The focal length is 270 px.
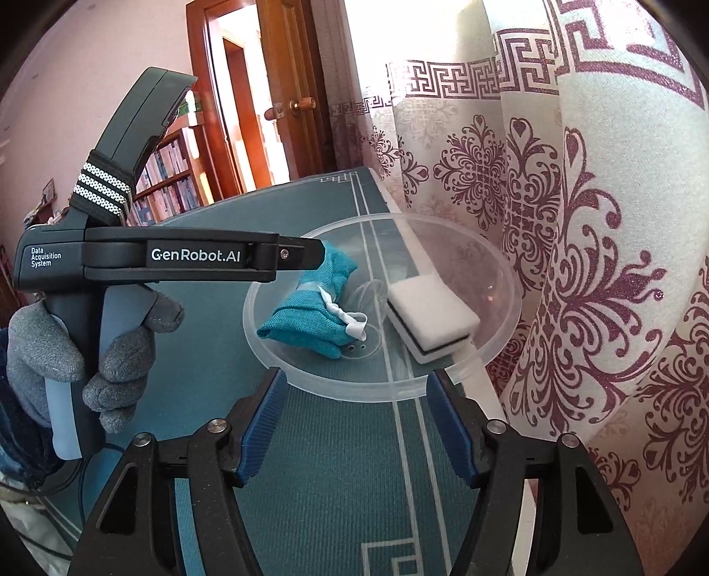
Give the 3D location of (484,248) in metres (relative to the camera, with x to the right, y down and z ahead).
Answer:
(0.120, -0.048, 0.231)

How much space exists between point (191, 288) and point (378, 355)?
10.69 inches

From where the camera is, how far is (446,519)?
0.341 ft

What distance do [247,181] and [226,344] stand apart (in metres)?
1.736

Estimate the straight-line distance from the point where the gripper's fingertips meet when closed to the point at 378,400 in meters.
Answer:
0.020

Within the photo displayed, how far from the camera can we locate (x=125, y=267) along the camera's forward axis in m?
0.072

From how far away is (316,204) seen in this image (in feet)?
1.520

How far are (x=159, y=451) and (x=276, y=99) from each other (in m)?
0.934

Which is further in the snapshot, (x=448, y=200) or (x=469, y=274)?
(x=448, y=200)

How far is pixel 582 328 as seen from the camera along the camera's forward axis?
2.85 inches

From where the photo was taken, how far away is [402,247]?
0.986 feet

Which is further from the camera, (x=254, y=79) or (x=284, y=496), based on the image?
(x=254, y=79)

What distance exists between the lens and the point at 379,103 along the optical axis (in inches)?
16.11

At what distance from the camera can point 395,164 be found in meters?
0.473

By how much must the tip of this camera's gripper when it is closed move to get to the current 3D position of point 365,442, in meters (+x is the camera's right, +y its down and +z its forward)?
(0.005, 0.049, 0.019)

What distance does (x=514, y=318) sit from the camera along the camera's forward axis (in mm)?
161

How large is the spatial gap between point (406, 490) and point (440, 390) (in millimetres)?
75

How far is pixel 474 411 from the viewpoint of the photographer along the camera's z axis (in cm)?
8.2

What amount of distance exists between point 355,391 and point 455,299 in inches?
3.90

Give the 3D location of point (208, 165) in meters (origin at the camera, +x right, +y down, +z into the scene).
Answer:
(-0.910, -0.837, 1.363)

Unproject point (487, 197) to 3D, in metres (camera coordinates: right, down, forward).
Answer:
(0.163, -0.126, 0.291)

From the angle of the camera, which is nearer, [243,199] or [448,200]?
[448,200]

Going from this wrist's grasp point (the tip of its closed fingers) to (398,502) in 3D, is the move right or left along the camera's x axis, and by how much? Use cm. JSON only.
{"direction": "right", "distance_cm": 2.2}

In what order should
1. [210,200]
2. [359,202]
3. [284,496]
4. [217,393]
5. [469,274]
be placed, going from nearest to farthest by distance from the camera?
[284,496] < [217,393] < [469,274] < [359,202] < [210,200]

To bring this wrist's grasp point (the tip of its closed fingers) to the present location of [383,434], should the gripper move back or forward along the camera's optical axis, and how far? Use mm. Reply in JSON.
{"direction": "forward", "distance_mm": 22}

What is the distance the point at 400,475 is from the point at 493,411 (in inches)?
2.84

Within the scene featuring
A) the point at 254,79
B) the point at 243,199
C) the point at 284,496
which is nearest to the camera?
the point at 284,496
